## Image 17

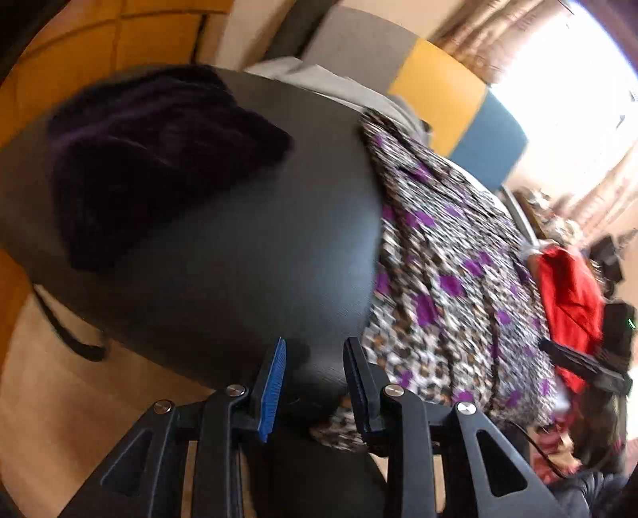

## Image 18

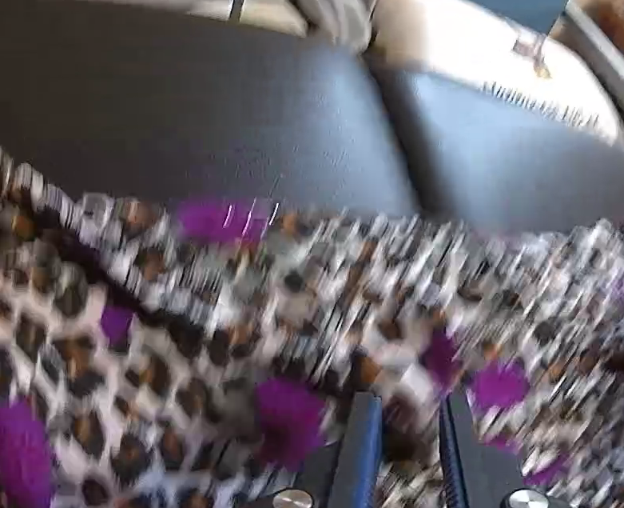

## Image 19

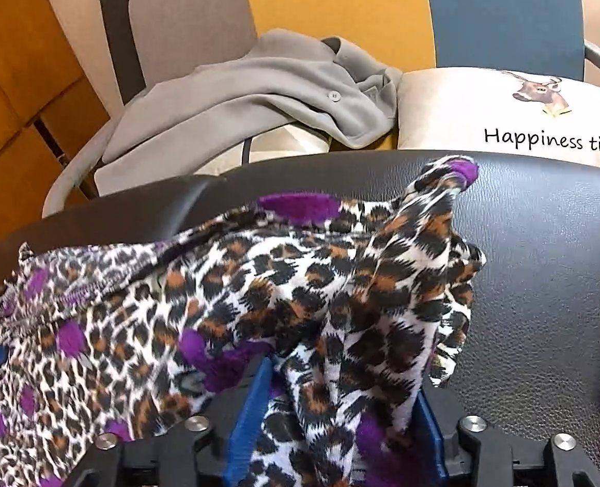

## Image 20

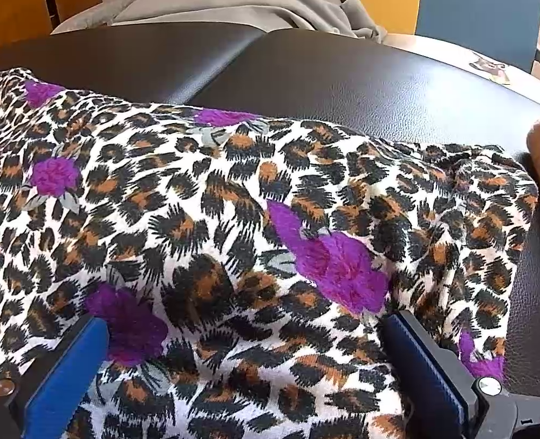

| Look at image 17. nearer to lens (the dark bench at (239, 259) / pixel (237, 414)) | pixel (237, 414) |
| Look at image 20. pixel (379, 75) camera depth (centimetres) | 30.6 |
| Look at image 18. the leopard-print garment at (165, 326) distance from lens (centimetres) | 15.5 |
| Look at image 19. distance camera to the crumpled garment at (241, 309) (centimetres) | 12.3 |
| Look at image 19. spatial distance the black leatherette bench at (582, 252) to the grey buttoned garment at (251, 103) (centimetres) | 51.0 |
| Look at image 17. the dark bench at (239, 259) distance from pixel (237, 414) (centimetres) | 10.1 |
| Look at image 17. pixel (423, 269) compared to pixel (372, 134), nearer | pixel (423, 269) |
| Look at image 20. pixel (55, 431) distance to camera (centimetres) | 6.0 |
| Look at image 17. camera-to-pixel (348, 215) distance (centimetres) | 21.0 |
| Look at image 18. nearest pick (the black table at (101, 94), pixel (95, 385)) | pixel (95, 385) |
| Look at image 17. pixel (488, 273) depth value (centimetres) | 26.2 |
